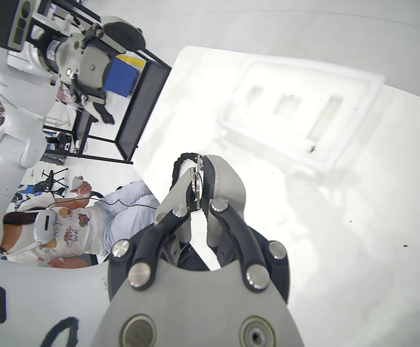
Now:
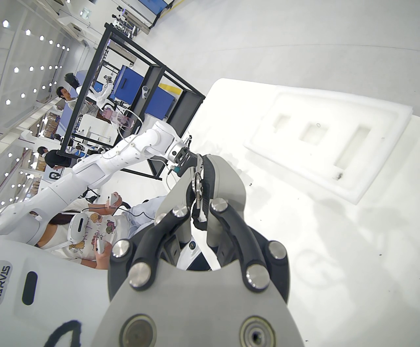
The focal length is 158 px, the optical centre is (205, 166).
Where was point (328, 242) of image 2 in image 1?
[302, 212]
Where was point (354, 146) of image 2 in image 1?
[326, 118]
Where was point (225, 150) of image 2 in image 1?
[198, 127]
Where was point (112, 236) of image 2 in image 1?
[87, 229]
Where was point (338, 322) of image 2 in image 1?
[314, 284]
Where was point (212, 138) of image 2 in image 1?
[183, 116]
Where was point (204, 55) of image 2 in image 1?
[168, 20]
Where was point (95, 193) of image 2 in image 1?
[62, 184]
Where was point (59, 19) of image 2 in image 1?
out of view
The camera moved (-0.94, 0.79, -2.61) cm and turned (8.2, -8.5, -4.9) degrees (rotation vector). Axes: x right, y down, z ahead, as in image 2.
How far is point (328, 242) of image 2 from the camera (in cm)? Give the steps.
In image 1: (302, 212)
Lens distortion: too large to triangulate
Estimated depth ≈ 31.0 cm
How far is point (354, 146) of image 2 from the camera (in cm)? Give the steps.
In image 1: (326, 118)
Lens distortion: too large to triangulate
Estimated depth ≈ 29.6 cm
